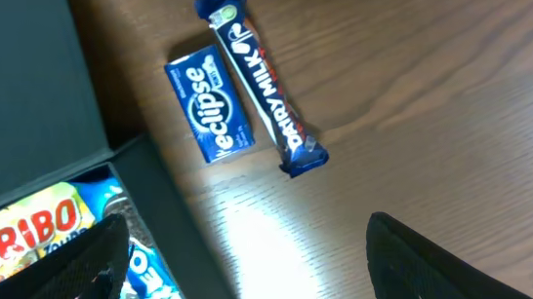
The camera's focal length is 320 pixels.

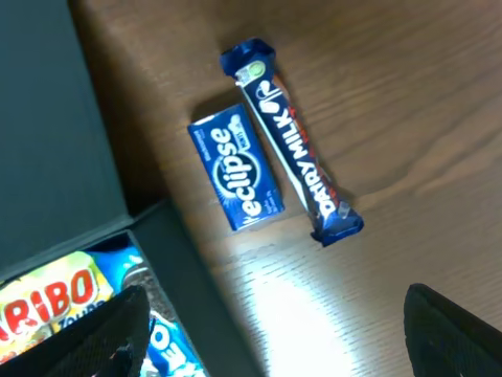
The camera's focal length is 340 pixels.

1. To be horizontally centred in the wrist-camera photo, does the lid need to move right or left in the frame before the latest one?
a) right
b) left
a) right
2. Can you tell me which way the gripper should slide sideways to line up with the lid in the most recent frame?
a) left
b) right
a) left
